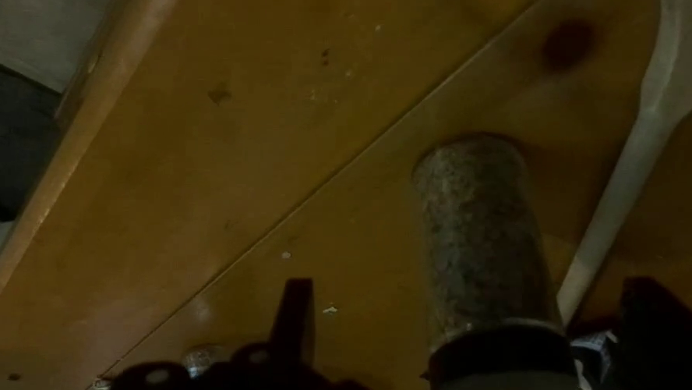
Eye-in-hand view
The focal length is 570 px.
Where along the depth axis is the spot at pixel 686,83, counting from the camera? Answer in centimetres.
Close to 17.2 centimetres.

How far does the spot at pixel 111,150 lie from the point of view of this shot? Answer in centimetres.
21.4 centimetres.

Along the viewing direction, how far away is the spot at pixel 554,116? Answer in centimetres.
Depth: 20.0 centimetres.

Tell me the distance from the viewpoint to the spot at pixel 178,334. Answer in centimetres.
Approximately 34.1 centimetres.

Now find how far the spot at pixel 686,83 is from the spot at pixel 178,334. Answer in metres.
Roughly 0.289 metres in a straight line.

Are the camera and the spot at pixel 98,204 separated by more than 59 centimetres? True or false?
False

